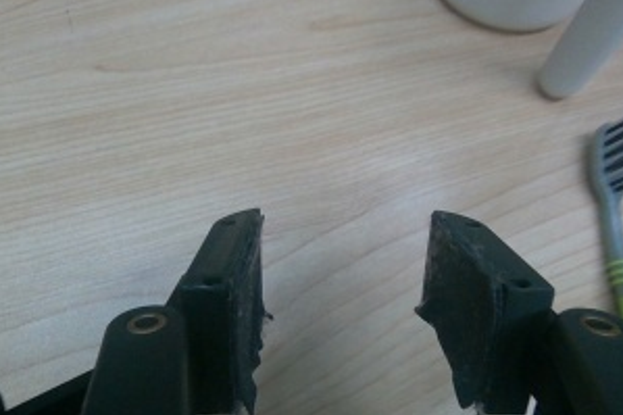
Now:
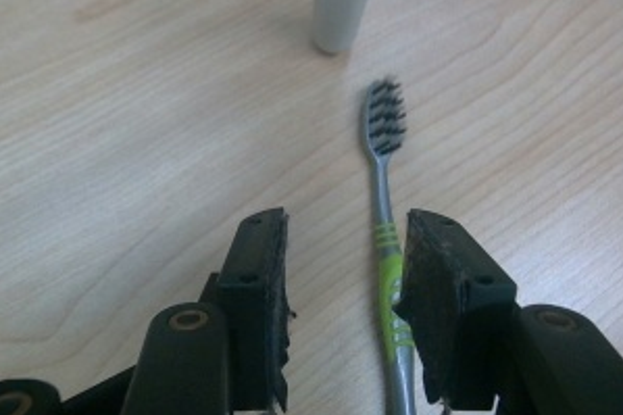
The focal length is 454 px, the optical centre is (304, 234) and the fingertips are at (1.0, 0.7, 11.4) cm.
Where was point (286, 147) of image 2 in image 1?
[505, 168]
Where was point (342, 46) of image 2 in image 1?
[568, 93]
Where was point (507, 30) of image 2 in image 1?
out of view
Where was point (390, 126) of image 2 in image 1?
out of view
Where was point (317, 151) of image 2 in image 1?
[538, 179]
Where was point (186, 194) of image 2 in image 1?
[397, 190]
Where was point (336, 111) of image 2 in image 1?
[556, 148]
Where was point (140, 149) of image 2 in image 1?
[353, 139]
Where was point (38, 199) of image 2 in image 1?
[240, 161]
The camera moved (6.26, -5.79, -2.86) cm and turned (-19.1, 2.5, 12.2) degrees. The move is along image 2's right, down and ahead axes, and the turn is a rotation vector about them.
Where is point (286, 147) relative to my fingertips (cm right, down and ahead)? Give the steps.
Same point in image 1: (505, 168)
Lens distortion: small
Without the rotation = (505, 168) rotated by (19.1, -2.5, -12.2) degrees = (468, -43)
Disparity in y = -43 - 147 = -190 px
Pixels from centre = -43 - 234 = -277 px
Depth = (focal length · move down - pixels from centre · move ahead) / disparity = (454 · (-5.79) - (-277) · (-2.86)) / (-190) = (-2628.66 - 792.22) / (-190) = -3420.88 / (-190) = 18.0 cm
Right of the camera = (x - centre x) · depth / focal length = (286 - 304) · 18.0 / 454 = -0.7 cm
Down from the camera = (y - centre y) · depth / focal length = (147 - 234) · 18.0 / 454 = -3.4 cm
Offset = (right, down, depth) - fingertips = (-0.7, -3.4, 18.0) - (1.0, 0.7, 11.4) = (-1.7, -4.1, 6.6) cm
Is that point where the fingertips would close? no
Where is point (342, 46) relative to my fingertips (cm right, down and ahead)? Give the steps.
Same point in image 1: (568, 93)
Lens distortion: small
Without the rotation = (568, 93) rotated by (19.1, -2.5, -12.2) degrees = (534, -158)
Disparity in y = -158 - 46 = -204 px
Pixels from centre = -158 - 234 = -392 px
Depth = (focal length · move down - pixels from centre · move ahead) / disparity = (454 · (-5.79) - (-392) · (-2.86)) / (-204) = (-2628.66 - 1121.12) / (-204) = -3749.78 / (-204) = 18.4 cm
Right of the camera = (x - centre x) · depth / focal length = (342 - 304) · 18.4 / 454 = 1.5 cm
Down from the camera = (y - centre y) · depth / focal length = (46 - 234) · 18.4 / 454 = -7.6 cm
Offset = (right, down, depth) - fingertips = (1.5, -7.6, 18.4) - (1.0, 0.7, 11.4) = (0.5, -8.3, 7.0) cm
Is that point where the fingertips would close? no
